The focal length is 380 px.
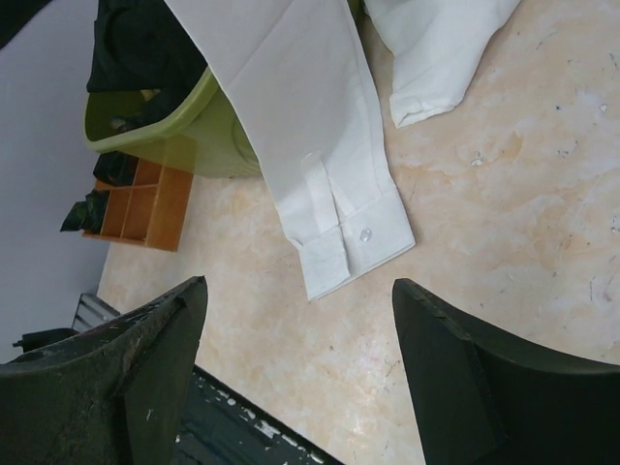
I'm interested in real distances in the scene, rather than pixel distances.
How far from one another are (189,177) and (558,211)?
474 millimetres

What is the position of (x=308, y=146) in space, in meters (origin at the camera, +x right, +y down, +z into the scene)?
(-0.001, -0.084, 0.361)

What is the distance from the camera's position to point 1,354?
0.67 meters

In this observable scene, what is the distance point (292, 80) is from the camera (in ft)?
0.97

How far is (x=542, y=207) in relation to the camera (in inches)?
10.25

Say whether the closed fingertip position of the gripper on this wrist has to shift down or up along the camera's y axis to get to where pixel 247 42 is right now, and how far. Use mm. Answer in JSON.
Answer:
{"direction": "up", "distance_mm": 146}

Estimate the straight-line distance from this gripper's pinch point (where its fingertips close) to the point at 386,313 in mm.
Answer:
190

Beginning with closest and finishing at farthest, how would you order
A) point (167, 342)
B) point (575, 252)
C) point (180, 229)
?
point (167, 342) < point (575, 252) < point (180, 229)

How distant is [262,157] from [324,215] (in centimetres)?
9.7

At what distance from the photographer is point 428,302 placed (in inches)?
4.48

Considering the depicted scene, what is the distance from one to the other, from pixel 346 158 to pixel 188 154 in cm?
15.6

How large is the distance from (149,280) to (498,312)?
507 millimetres

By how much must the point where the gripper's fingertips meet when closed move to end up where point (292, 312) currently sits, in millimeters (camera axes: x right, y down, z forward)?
(-14, 58, 239)

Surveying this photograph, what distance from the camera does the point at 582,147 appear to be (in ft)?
0.83

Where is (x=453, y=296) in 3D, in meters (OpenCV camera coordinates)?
(0.109, 0.046, 0.287)

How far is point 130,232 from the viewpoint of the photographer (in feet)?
1.93

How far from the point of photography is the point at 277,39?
266 millimetres

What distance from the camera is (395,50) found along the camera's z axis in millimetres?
363

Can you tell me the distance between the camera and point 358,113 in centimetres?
37.4

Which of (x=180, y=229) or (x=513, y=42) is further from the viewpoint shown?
(x=180, y=229)

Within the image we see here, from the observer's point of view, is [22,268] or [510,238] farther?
[22,268]

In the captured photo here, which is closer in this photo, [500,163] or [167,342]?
[167,342]

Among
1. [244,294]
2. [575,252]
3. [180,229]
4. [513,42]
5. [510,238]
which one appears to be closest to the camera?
[575,252]

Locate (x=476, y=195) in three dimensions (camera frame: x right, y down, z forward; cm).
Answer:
(12.9, -3.1, 29.2)

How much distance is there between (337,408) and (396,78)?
0.998ft

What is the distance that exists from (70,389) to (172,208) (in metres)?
0.52

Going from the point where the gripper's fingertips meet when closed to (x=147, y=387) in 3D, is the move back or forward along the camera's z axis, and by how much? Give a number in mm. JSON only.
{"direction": "back", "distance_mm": 57}
